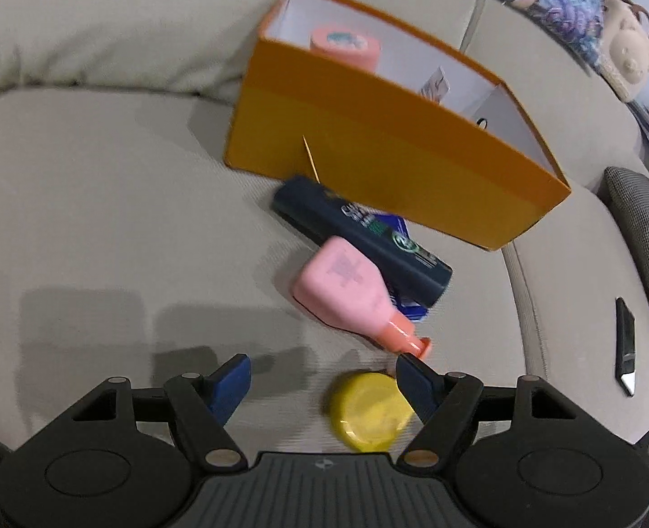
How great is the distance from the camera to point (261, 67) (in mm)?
173

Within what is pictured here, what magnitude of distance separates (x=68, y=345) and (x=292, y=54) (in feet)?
0.697

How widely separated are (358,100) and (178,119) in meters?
0.171

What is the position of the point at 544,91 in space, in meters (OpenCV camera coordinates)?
(0.440, -0.354, 0.510)

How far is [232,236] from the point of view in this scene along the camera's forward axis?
225 millimetres

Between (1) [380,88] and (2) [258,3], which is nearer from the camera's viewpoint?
(1) [380,88]

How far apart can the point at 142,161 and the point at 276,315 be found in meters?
0.163

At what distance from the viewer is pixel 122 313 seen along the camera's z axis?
0.176m

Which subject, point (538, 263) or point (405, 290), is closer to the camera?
point (405, 290)

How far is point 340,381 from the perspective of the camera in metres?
0.201

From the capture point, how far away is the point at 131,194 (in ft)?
0.704

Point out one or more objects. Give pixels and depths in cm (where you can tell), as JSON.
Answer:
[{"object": "dark tube", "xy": [367, 235], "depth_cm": 21.5}, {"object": "yellow tape measure", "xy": [369, 411], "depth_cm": 18.3}, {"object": "orange box", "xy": [390, 158], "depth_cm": 22.8}, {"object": "pink cylinder", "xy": [345, 45], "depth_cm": 20.1}, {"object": "plush toy", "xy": [628, 59]}, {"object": "pink bottle", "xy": [348, 289], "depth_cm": 19.6}]

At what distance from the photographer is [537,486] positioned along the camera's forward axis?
42mm

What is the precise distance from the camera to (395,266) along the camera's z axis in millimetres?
211

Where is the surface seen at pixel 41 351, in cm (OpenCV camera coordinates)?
(-17.0, 4.9, 14.5)

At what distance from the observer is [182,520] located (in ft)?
0.127

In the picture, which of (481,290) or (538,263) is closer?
(481,290)

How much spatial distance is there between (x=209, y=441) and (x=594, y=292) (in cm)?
54.7
